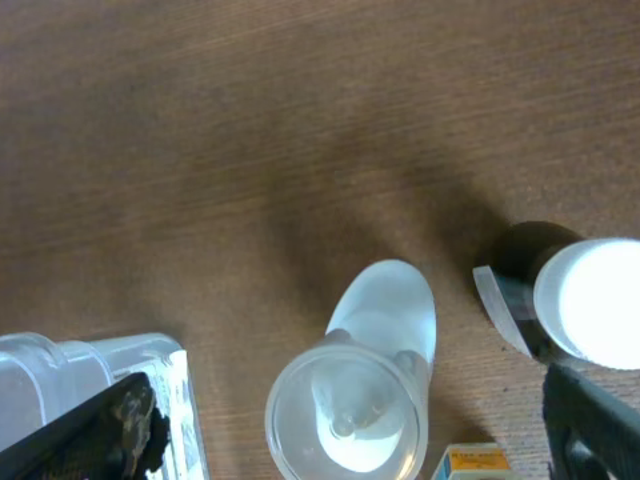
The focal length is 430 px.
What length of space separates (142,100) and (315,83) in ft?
0.342

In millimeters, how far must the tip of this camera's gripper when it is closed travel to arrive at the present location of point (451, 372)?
130

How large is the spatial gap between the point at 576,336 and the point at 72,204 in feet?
0.868

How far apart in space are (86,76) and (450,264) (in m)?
0.241

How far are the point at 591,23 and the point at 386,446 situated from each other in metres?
0.226

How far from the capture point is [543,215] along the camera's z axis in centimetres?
20.3

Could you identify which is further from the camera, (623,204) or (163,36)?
(163,36)

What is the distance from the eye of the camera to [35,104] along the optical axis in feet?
0.889

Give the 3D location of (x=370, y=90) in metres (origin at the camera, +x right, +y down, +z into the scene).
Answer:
(0.026, -0.079, 0.226)

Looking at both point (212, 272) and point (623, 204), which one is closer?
point (623, 204)

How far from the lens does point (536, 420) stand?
196 millimetres

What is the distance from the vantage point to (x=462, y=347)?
0.675 feet

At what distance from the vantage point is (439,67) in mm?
220

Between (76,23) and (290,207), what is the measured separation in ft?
0.604

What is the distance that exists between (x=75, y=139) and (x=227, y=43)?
109 millimetres

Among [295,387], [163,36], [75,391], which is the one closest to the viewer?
[295,387]

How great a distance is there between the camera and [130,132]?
255 mm

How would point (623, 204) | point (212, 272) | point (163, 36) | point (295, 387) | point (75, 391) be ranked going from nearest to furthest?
point (295, 387) → point (75, 391) → point (623, 204) → point (212, 272) → point (163, 36)

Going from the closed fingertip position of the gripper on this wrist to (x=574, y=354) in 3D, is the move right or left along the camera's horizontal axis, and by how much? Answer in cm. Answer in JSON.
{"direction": "right", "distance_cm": 6.1}

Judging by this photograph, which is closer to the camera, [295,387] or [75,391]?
[295,387]

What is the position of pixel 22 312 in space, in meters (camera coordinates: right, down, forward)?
(-0.177, 0.043, 0.260)

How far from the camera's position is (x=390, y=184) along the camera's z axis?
8.65 inches

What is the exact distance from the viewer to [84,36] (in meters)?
0.268

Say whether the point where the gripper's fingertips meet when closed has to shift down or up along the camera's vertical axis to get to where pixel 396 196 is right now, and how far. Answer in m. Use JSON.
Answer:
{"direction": "up", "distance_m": 0.056}

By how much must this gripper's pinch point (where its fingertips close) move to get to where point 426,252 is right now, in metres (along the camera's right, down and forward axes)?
(0.050, -0.028, 0.118)

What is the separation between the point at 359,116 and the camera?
8.91 inches

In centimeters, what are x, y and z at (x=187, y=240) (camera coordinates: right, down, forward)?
(-7.3, 0.0, 24.1)
